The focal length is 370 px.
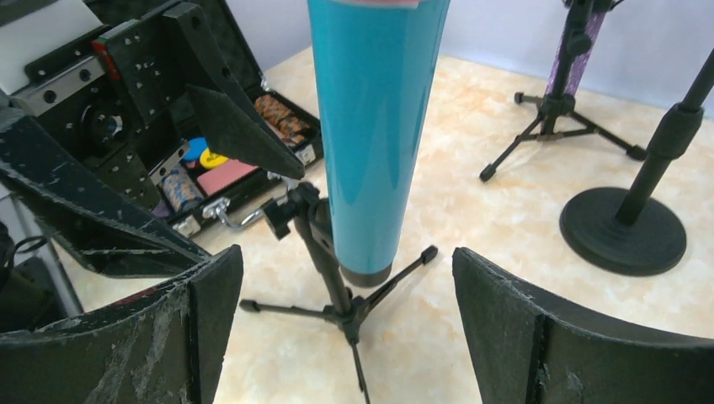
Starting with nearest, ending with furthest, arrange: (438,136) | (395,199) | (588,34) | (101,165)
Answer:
(395,199), (101,165), (588,34), (438,136)

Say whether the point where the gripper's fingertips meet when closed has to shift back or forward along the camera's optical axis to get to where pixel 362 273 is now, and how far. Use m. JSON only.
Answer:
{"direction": "forward", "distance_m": 0.030}

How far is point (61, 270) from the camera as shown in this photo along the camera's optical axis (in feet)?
1.539

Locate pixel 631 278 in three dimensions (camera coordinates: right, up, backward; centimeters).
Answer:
(26.3, -7.0, -34.5)

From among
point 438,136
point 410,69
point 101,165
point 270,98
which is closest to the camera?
point 410,69

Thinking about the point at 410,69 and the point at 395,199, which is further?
the point at 395,199

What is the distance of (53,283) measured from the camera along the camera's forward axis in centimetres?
45.1

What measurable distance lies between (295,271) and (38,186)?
0.929 ft

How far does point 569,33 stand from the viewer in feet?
1.236

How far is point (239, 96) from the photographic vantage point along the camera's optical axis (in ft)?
0.758

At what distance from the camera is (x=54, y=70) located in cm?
17.0

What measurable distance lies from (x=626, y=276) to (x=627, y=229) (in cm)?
4.8

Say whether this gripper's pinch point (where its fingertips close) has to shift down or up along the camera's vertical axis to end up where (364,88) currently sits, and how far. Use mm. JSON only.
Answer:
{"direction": "up", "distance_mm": 50}

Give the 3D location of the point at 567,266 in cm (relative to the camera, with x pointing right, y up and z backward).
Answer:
(21.2, -6.2, -36.3)

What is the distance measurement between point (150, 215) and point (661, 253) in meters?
0.426

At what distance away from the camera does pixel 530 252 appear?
15.03 inches

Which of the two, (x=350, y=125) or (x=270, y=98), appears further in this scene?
(x=270, y=98)

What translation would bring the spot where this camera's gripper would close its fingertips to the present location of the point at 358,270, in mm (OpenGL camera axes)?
(4, -12, -29)

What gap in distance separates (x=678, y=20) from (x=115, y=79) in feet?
2.072

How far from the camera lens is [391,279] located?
14.47 inches

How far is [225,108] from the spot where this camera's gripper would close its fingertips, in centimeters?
14.0

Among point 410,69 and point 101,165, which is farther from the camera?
point 101,165

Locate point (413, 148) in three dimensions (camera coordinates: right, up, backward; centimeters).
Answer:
(1.8, 1.8, -11.8)

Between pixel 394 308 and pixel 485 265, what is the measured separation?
10.20 inches

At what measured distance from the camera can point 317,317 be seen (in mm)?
353

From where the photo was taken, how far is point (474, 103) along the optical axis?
0.580m

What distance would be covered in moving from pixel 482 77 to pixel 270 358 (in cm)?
55.5
